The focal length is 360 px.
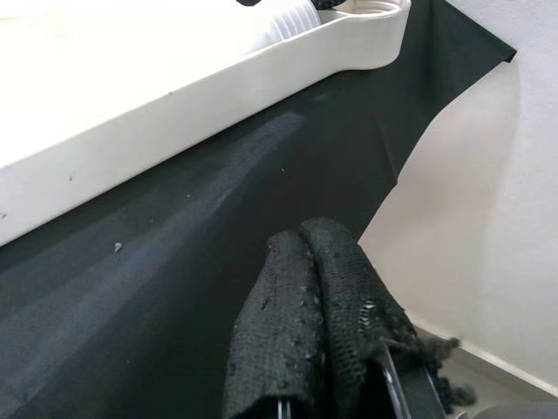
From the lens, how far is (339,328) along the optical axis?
0.061 meters

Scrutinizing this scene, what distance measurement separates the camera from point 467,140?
0.471 m

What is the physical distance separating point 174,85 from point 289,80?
7.4 cm

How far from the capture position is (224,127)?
0.208 metres

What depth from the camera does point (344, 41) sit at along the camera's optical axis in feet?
0.759

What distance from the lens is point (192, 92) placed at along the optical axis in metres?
0.184

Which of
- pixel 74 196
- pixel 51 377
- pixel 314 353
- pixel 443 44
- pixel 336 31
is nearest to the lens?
pixel 314 353

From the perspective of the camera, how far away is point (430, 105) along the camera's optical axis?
37.0cm

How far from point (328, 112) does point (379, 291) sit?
19.9 cm

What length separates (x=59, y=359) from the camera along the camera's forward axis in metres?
0.128

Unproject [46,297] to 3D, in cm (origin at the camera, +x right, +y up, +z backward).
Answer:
(-9.8, -3.7, -14.7)

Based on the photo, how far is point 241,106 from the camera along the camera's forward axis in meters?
0.208

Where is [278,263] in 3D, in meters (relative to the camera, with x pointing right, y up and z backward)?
(-0.001, -0.011, -0.073)

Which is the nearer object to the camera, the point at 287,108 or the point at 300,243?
the point at 300,243

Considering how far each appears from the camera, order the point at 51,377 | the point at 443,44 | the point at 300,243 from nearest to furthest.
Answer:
the point at 300,243, the point at 51,377, the point at 443,44

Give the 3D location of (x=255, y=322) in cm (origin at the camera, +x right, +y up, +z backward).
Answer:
(-0.5, -2.0, -6.1)

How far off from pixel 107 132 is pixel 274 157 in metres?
0.091

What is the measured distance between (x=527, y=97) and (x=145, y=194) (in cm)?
42.3

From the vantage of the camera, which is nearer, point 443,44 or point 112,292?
point 112,292

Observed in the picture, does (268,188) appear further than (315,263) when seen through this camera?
Yes

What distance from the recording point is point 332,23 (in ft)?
0.716

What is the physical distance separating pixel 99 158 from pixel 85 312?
0.071 m

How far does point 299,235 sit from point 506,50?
0.414 meters
